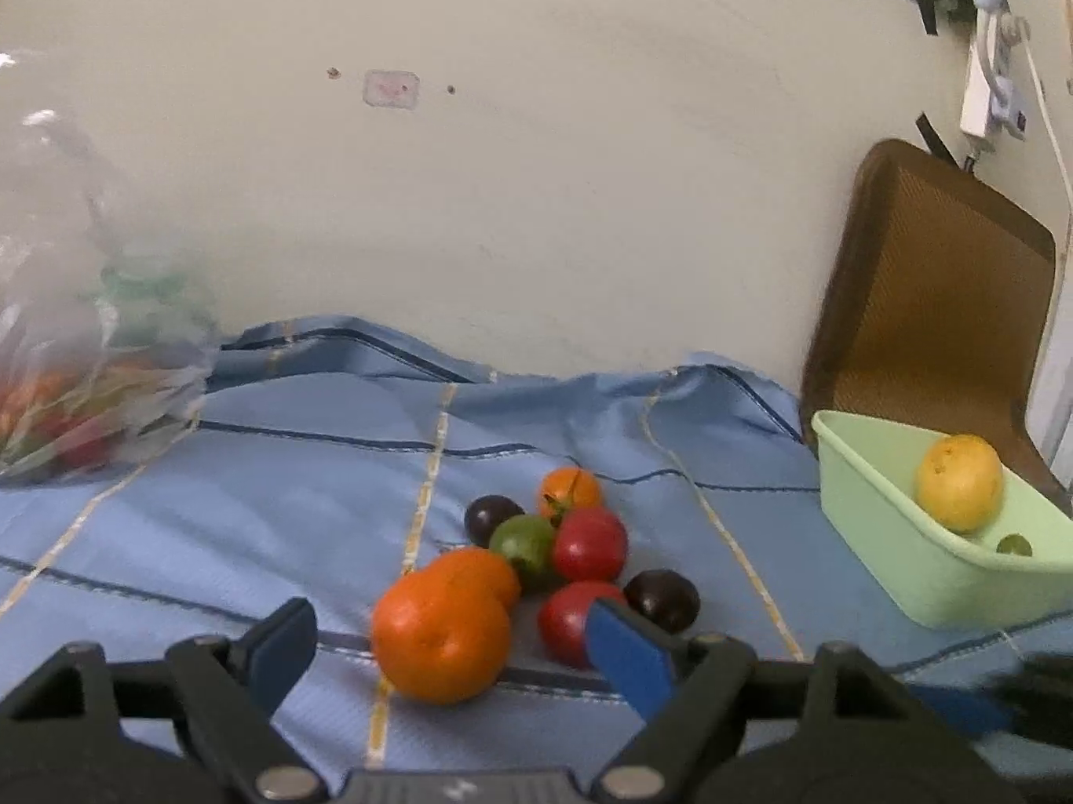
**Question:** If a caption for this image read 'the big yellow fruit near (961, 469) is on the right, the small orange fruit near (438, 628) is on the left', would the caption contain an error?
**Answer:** No.

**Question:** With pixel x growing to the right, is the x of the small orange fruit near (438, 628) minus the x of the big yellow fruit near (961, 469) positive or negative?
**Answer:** Negative.

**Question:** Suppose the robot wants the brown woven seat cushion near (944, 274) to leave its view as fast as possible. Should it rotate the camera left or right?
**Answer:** Left.

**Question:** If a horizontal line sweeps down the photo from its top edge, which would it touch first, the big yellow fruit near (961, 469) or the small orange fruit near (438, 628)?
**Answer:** The big yellow fruit.

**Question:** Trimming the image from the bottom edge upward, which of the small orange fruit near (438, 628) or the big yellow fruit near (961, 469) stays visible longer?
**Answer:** The big yellow fruit.

